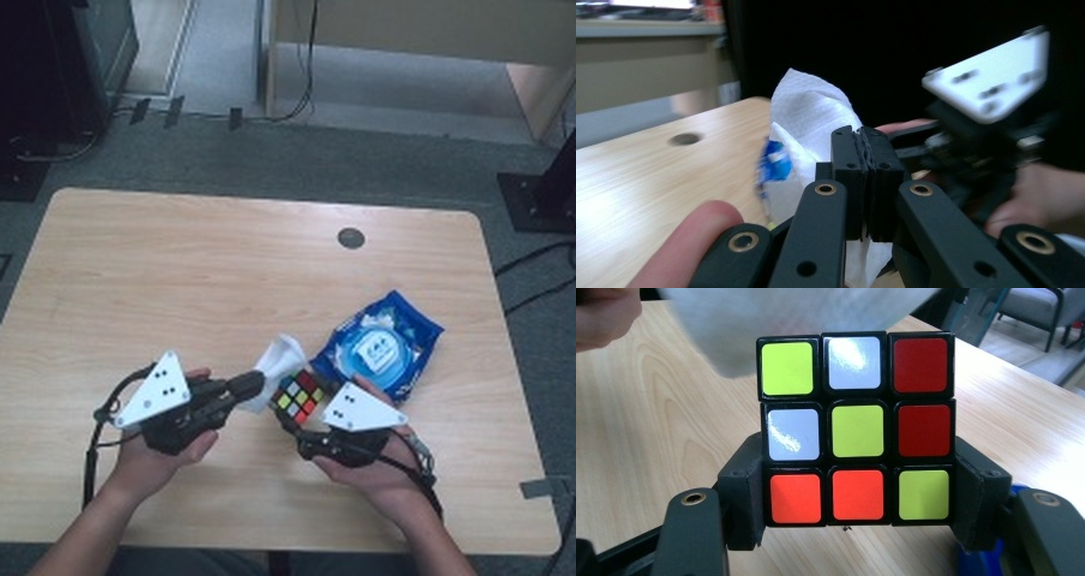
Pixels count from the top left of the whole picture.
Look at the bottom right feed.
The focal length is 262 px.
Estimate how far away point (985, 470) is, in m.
0.072
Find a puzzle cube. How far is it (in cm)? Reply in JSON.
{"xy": [855, 431], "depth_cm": 7.9}
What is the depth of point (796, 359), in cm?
7.9
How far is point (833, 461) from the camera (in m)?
0.081
